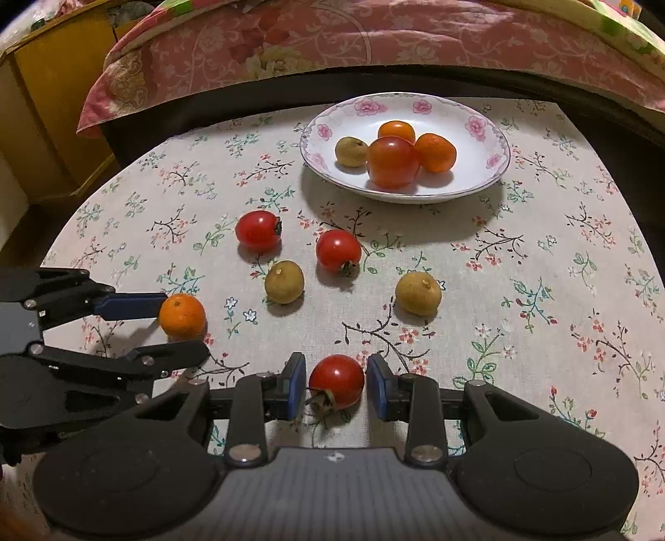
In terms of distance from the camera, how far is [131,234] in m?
0.259

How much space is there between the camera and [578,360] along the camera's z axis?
0.147 m

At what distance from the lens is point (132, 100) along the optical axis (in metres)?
0.342

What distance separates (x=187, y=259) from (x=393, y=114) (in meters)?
0.250

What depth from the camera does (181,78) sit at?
1.061 ft

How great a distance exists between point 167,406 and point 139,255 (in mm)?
225

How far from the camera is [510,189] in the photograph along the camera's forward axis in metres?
0.231

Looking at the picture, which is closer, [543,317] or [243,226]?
[543,317]

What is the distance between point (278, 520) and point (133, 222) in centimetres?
32.4

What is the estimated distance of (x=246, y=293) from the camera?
20.7 centimetres

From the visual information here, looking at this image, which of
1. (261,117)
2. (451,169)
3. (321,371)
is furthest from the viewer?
(261,117)

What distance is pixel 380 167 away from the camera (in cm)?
21.4

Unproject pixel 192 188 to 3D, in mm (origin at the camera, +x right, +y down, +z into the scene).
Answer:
(-149, -105, 286)

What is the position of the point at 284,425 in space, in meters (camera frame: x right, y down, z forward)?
(-0.028, 0.074, 0.156)

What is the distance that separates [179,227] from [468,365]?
25.7cm

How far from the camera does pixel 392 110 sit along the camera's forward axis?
28.7 centimetres

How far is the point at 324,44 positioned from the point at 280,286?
0.956 ft

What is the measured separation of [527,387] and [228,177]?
0.309 m

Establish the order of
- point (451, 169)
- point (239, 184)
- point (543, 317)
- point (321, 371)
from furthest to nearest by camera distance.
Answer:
point (239, 184) → point (451, 169) → point (543, 317) → point (321, 371)

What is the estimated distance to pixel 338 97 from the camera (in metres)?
0.324

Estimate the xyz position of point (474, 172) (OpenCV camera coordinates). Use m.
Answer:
(0.117, -0.099, 0.230)

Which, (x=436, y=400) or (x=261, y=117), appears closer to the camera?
(x=436, y=400)

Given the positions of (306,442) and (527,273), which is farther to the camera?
(527,273)
